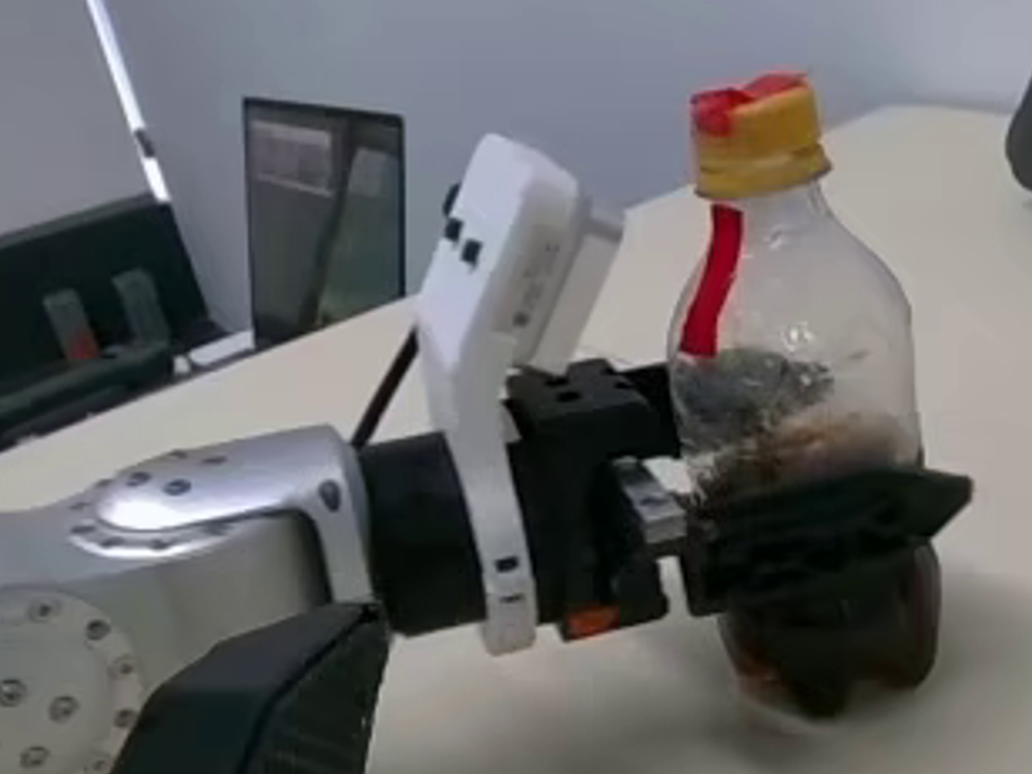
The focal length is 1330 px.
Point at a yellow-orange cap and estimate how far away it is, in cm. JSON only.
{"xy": [758, 132], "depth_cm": 28.3}
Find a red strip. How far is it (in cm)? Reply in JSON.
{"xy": [728, 226], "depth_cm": 30.3}
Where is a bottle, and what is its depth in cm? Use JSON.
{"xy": [795, 370], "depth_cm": 30.4}
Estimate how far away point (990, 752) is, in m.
0.322
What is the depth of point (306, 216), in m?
0.977
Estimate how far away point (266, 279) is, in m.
1.043
